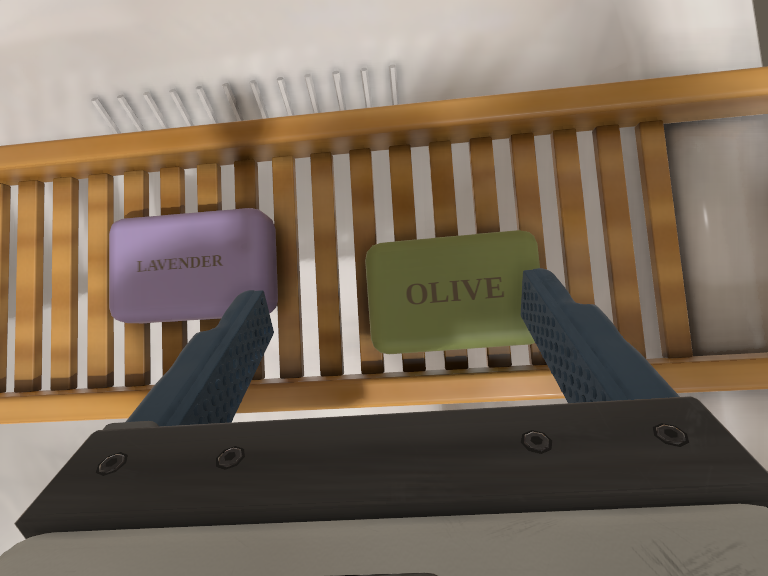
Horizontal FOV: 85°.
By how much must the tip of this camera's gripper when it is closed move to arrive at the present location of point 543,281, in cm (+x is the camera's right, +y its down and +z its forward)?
(5.1, -0.8, -1.9)

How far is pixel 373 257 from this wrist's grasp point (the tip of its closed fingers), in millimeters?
40

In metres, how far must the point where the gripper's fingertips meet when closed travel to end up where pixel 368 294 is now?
0.038

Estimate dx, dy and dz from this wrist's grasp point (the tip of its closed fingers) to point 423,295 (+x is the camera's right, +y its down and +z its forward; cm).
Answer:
(1.5, -0.2, 2.8)

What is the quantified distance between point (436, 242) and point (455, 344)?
48 millimetres

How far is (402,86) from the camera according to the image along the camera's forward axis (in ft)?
1.177

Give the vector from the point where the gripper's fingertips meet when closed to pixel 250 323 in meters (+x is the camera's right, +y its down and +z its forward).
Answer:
(-0.049, 0.007, -0.019)

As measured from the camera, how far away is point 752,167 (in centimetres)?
21.9

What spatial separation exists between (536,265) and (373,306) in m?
0.077

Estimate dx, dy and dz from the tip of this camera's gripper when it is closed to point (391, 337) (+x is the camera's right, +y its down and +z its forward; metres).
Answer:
(0.000, 0.017, 0.028)

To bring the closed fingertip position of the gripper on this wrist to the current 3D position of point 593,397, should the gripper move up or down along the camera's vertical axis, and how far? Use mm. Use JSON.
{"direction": "down", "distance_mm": 21}

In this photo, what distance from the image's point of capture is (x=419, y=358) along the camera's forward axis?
0.217m

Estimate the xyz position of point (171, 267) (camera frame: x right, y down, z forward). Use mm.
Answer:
(-103, -10, 204)

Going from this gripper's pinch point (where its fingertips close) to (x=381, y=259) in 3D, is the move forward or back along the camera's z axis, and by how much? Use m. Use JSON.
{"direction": "forward", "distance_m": 0.032}

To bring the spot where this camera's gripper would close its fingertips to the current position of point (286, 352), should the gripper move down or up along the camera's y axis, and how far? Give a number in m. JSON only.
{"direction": "down", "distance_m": 0.029}

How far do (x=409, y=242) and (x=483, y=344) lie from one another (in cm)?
5.8

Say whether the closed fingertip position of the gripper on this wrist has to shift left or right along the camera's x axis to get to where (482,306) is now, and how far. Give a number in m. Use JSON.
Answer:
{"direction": "right", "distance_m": 0.041}

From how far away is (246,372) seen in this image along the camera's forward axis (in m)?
0.138

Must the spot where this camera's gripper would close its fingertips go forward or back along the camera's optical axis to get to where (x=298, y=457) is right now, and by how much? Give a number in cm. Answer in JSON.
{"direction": "back", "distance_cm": 9.5}

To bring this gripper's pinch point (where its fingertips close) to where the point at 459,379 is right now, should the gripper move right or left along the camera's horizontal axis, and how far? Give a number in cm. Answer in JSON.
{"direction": "right", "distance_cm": 3.2}
